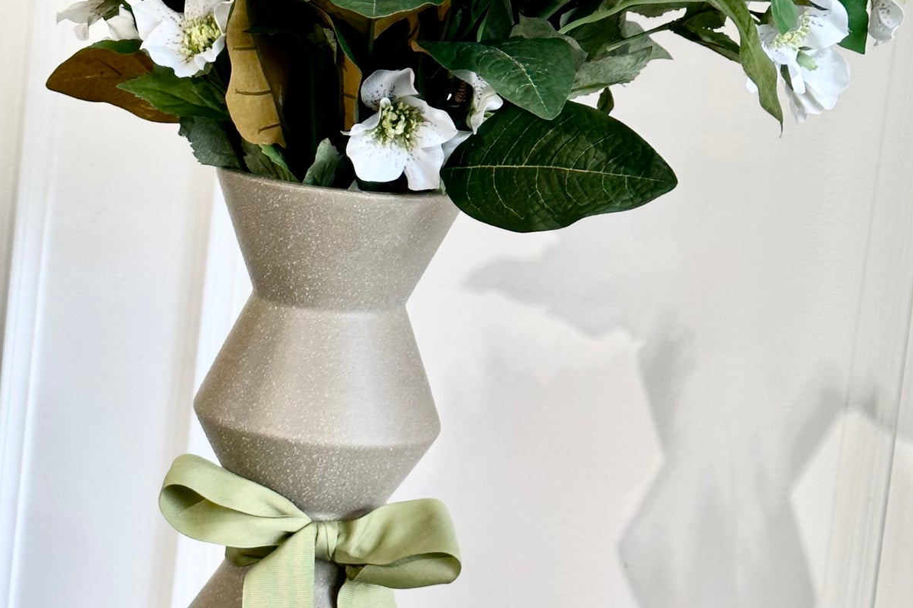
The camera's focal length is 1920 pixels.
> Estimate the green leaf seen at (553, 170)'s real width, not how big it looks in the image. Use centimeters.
That'd be about 5 cm.
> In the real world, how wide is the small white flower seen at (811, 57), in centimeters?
That'd be about 6 cm.
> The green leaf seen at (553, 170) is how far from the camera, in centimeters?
That's 102 cm.
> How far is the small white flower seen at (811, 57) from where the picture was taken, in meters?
The depth is 1.06 m.
